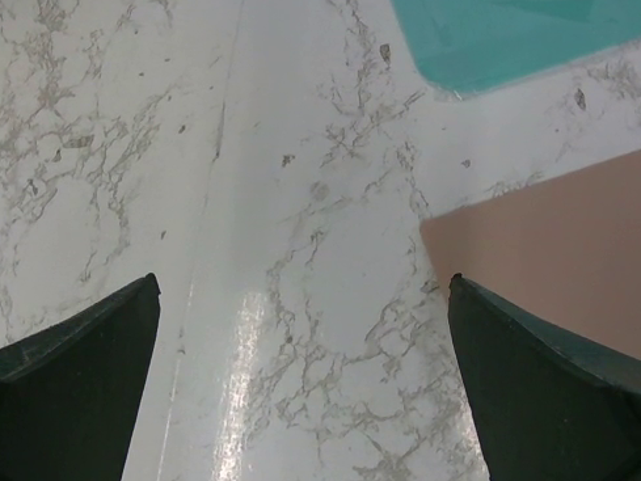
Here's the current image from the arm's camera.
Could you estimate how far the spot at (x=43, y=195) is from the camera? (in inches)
Around 15.2 inches
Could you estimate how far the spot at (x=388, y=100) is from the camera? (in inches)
Around 13.6 inches
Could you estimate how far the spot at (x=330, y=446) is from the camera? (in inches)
Around 12.6 inches
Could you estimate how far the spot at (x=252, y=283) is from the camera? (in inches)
Around 13.6 inches
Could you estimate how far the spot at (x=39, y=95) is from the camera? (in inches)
Around 15.8 inches
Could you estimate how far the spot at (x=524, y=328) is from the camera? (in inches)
Around 4.1 inches
